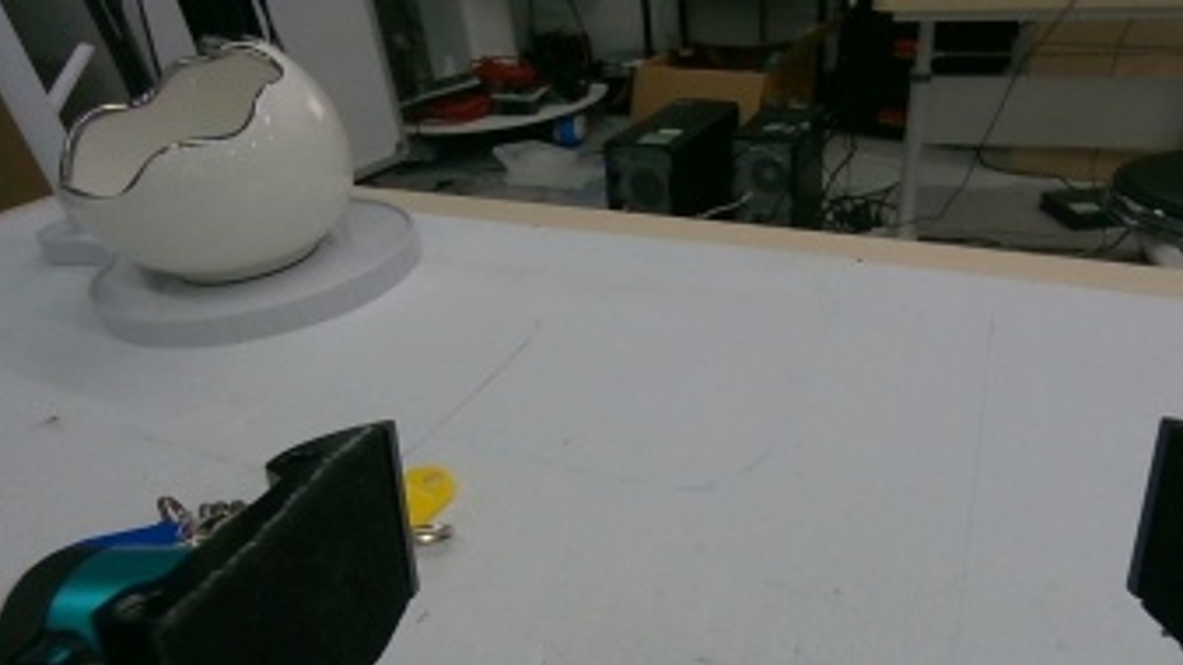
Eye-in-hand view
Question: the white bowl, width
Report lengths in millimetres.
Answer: ~123 mm

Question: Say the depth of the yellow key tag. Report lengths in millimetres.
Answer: ~271 mm

